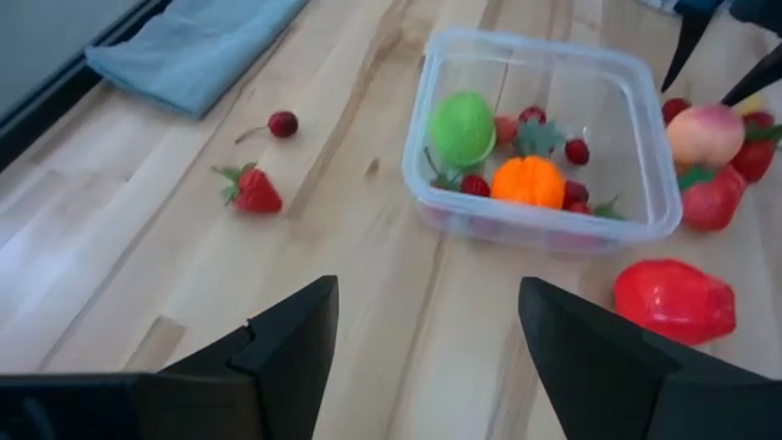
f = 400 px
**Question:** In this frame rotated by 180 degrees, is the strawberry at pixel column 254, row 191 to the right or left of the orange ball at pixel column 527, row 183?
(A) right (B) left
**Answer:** (A) right

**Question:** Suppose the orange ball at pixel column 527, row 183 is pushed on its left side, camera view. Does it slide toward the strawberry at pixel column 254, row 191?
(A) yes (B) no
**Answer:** (B) no

